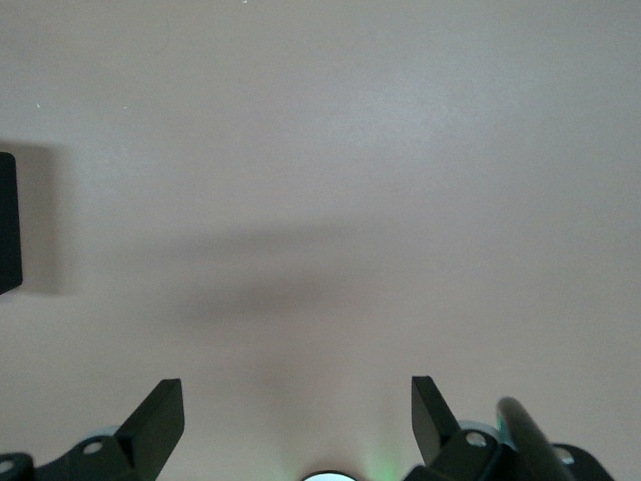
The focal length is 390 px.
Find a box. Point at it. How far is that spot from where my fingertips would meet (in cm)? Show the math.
Where the fingertips would meet: pixel (297, 383), depth ≈ 16.4 cm
Box: pixel (8, 221), depth ≈ 62.0 cm
Forward = object depth − fingertip depth = 62.0 − 16.4 = 45.6 cm
Right of the fingertips ≈ -49.7 cm
Down from the fingertips ≈ -9.2 cm
Straight-line distance = √(forward² + right² + down²) = √(45.6² + (-49.7)² + (-9.2)²) = 68.1 cm
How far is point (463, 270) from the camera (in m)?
0.615
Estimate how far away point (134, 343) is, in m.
0.678
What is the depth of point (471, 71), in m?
0.557
